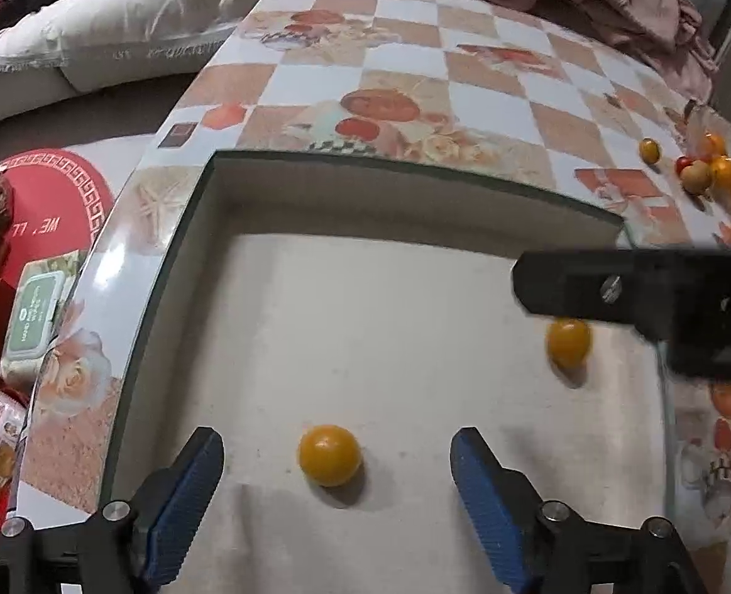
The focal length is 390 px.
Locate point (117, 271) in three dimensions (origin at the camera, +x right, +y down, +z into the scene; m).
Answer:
(-0.124, -0.015, 0.167)

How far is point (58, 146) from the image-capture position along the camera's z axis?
3.190 ft

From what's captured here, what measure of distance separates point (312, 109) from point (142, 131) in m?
1.089

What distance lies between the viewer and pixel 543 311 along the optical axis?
9.9 cm

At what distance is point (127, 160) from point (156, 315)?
1.108 meters

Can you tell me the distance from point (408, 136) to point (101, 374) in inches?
8.37

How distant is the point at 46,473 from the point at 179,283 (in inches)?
4.37

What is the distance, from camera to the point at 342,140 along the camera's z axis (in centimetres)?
21.7

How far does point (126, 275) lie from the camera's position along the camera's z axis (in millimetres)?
166

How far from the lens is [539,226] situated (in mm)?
182

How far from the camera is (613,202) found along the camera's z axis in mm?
220

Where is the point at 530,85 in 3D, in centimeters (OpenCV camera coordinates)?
(14.5, -18.5, 27.9)

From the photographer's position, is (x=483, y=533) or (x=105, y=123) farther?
(x=105, y=123)

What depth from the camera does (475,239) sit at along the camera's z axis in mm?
187

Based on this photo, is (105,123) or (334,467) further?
(105,123)

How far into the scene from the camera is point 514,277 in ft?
0.349

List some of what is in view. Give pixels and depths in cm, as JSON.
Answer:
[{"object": "tray", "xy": [396, 178], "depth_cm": 17.0}]

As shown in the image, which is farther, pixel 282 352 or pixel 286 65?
pixel 286 65
